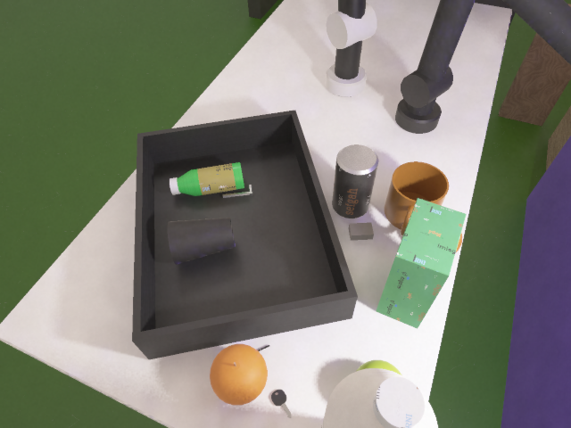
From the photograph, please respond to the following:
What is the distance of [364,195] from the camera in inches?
26.79

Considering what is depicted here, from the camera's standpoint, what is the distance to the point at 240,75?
39.21 inches

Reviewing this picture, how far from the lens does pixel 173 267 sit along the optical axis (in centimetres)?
67.8

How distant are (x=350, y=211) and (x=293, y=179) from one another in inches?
5.35

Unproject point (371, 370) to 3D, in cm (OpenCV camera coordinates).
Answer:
(7.1, 12.9, 34.1)

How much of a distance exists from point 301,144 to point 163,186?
27.2 centimetres

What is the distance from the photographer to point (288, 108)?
917 mm

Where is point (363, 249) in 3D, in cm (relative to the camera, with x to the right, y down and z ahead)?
(13.0, 5.9, 69.2)

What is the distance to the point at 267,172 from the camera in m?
0.80

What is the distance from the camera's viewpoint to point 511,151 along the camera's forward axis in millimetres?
1794

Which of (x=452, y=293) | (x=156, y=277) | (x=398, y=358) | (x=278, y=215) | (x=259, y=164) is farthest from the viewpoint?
(x=452, y=293)

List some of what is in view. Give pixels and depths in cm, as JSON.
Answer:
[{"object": "box", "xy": [421, 262], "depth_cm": 49.0}, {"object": "key", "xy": [280, 400], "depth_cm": 55.0}]

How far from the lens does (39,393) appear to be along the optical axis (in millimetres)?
1240

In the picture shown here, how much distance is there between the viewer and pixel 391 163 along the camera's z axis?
80.9 centimetres

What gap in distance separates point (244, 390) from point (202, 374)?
0.10 meters

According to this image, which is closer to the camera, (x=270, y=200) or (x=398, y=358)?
(x=398, y=358)

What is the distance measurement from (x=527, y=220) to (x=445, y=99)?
86.2cm

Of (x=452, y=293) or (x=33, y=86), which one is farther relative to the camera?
(x=33, y=86)
